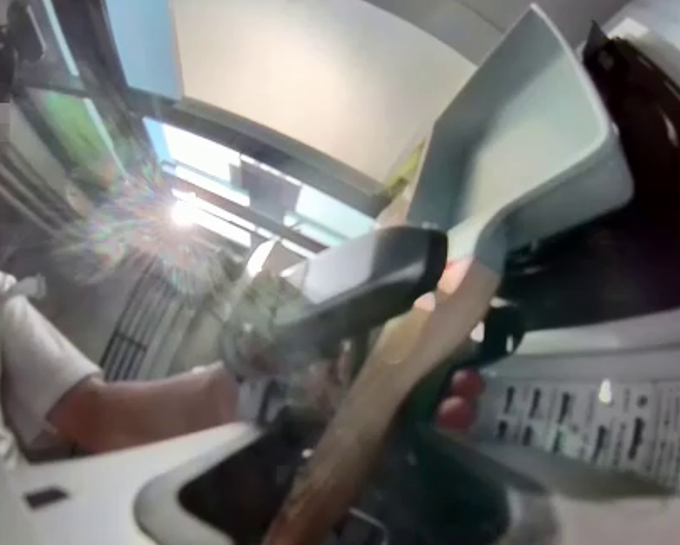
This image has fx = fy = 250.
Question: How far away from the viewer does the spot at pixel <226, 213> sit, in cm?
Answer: Roughly 203.1 cm from the viewpoint.

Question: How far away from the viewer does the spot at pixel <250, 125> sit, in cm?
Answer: Roughly 120.3 cm from the viewpoint.

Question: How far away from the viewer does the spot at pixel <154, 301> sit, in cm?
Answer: Roughly 397.6 cm from the viewpoint.

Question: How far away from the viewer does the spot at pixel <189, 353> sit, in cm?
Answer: Roughly 390.9 cm from the viewpoint.

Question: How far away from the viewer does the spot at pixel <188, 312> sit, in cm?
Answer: Roughly 408.9 cm from the viewpoint.

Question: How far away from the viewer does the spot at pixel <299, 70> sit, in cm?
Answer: Roughly 89.1 cm from the viewpoint.

